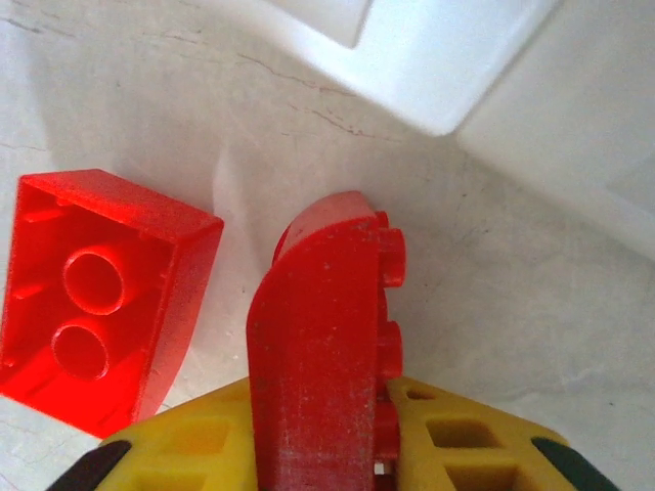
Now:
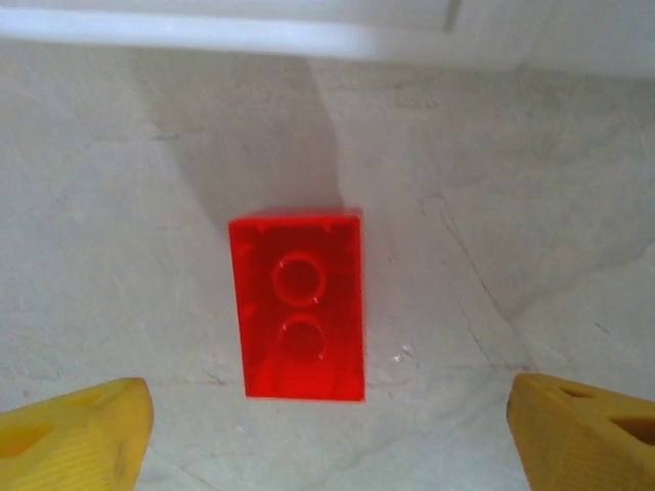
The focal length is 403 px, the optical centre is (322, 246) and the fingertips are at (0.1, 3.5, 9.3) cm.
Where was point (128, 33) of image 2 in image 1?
out of view
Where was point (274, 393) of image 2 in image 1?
[30, 401]
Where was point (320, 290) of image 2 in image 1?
[119, 304]
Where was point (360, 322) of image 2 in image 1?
[151, 363]
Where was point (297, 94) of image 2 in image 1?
[201, 45]
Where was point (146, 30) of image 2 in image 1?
out of view
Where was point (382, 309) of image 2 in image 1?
[217, 340]
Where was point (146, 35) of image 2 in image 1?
out of view
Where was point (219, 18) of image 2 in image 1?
out of view
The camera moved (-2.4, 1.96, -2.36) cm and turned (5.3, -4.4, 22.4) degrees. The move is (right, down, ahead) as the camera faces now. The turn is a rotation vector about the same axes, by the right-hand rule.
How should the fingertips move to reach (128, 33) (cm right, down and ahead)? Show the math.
Match in image 1: out of view, so can't triangulate
Depth: about 8.0 cm
Right of the camera = (x - centre x) * depth / focal length = (128 - 322) * 8.0 / 403 = -3.9 cm
Down from the camera = (y - centre y) * depth / focal length = (33 - 246) * 8.0 / 403 = -4.2 cm
Offset = (right, down, depth) - fingertips = (-3.9, -4.2, 8.0) - (0.1, 3.5, 9.3) = (-4.0, -7.7, -1.3) cm
Would closing now pinch that exact spot? no
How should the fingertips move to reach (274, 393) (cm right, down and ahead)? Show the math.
Match in image 1: (30, 401)
Lens distortion: small
Without the rotation = (30, 401) rotated by (-5.3, 4.4, -22.4) degrees = (147, 533)
Parallax in y = 533 - 393 = 140 px
Pixels from centre = 533 - 246 = 287 px
Depth = (focal length * move down - pixels from centre * move ahead) / parallax = (403 * 1.96 - 287 * (-2.36)) / 140 = (789.88 - (-677.32)) / 140 = 1467.2 / 140 = 10.5 cm
Right of the camera = (x - centre x) * depth / focal length = (274 - 322) * 10.5 / 403 = -1.3 cm
Down from the camera = (y - centre y) * depth / focal length = (393 - 246) * 10.5 / 403 = 3.8 cm
Offset = (right, down, depth) - fingertips = (-1.3, 3.8, 10.5) - (0.1, 3.5, 9.3) = (-1.4, 0.3, 1.2) cm
Would closing now pinch that exact spot? maybe
